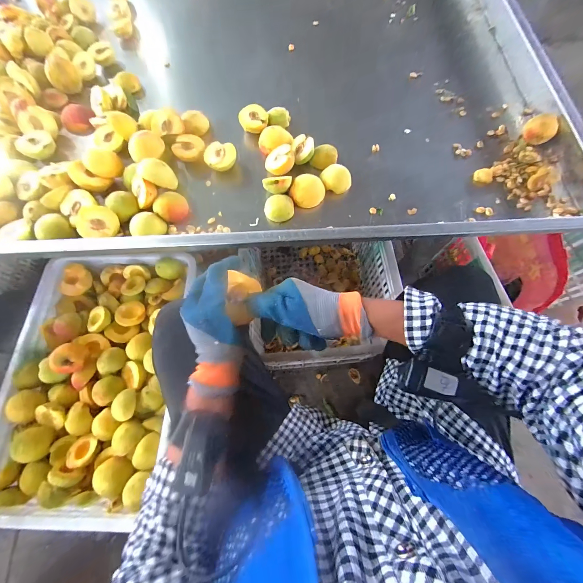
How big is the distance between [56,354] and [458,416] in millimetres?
709

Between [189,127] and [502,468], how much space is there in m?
0.758

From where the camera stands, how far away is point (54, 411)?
0.520 meters

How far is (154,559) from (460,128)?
803mm

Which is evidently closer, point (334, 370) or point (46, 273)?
point (46, 273)

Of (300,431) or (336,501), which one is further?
(300,431)

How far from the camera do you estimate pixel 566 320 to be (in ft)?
1.945

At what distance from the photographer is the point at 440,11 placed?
673 mm

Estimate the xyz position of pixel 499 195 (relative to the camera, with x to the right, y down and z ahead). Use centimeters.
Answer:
(38.9, -18.0, 49.5)

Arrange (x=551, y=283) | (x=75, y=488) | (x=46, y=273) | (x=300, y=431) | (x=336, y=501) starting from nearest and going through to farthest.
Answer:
(x=336, y=501)
(x=300, y=431)
(x=75, y=488)
(x=46, y=273)
(x=551, y=283)

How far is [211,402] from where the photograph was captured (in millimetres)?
283

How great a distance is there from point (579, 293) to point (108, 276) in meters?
1.229

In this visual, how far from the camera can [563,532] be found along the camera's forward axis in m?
0.152

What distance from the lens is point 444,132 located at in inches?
21.44

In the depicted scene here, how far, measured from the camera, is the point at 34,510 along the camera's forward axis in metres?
0.467

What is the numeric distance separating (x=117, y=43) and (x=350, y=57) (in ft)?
1.937

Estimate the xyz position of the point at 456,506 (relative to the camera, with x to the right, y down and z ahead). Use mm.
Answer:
(118, 153, 189)

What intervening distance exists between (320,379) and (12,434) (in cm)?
67.1

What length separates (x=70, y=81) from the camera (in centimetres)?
58.8

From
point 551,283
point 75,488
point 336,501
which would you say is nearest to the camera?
point 336,501

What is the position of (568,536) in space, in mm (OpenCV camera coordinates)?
(156, 138, 149)

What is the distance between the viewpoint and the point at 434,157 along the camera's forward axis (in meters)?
0.524

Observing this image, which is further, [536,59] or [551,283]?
[551,283]
